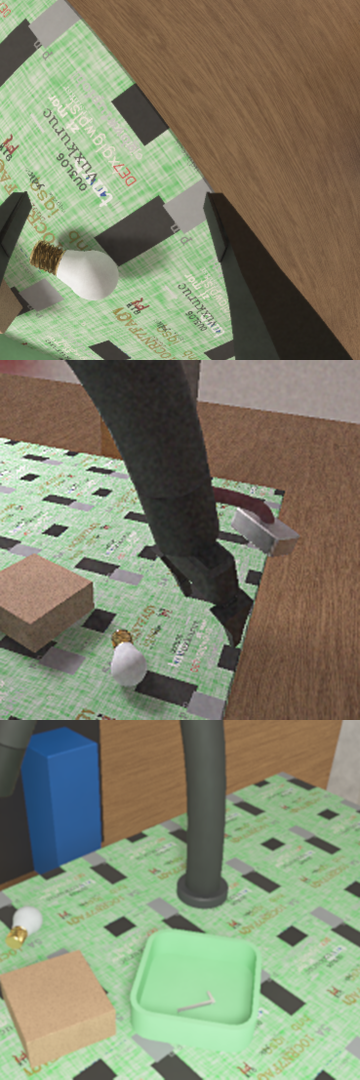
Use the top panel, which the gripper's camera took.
- the point at (326, 306) depth from viewpoint: 44.3 in
- range to the point at (26, 81): 6.5 in
- the point at (326, 306) → the bulb seen at (78, 269) length: 58.4 in
